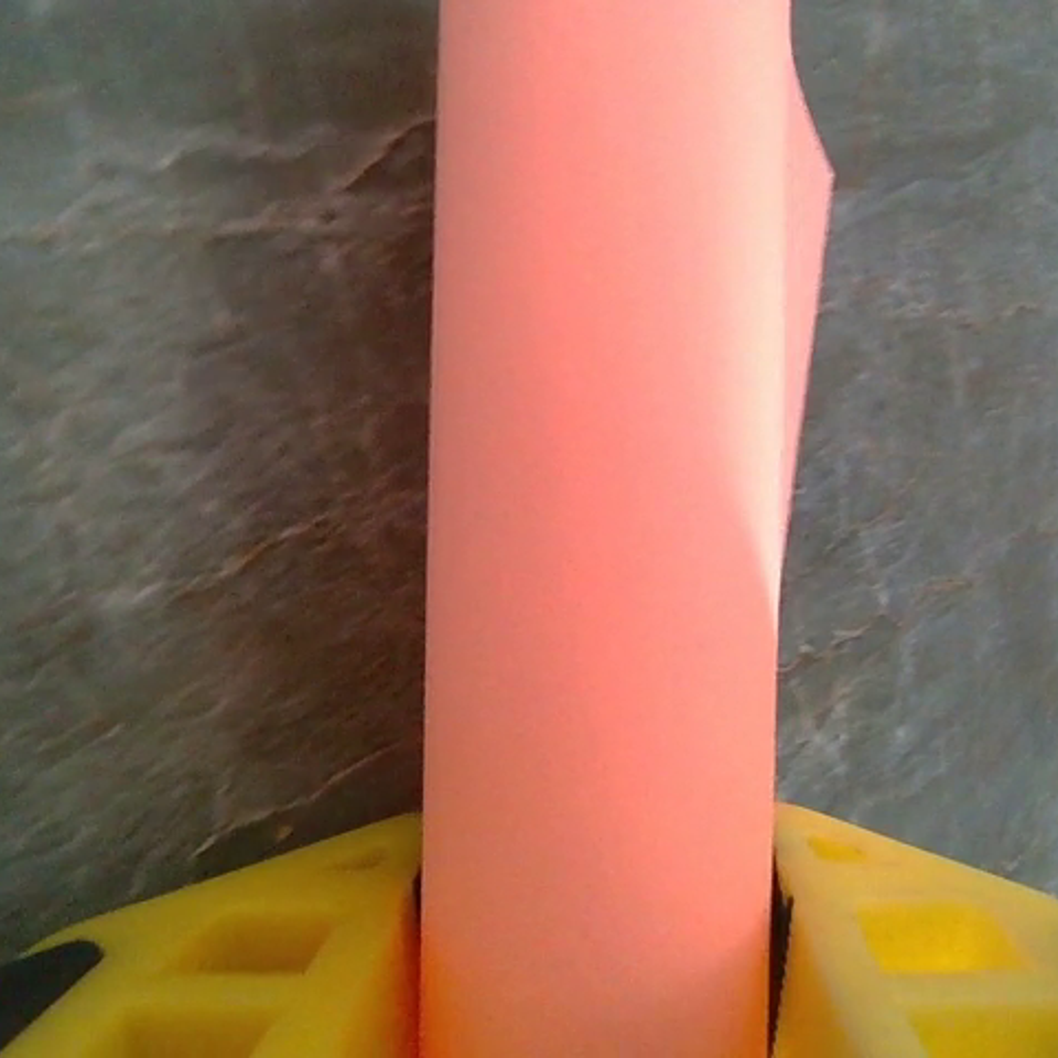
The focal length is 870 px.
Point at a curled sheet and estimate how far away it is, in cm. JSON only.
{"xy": [633, 181], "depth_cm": 6.2}
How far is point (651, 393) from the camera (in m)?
0.062
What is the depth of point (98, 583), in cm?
7.4
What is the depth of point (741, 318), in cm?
6.5
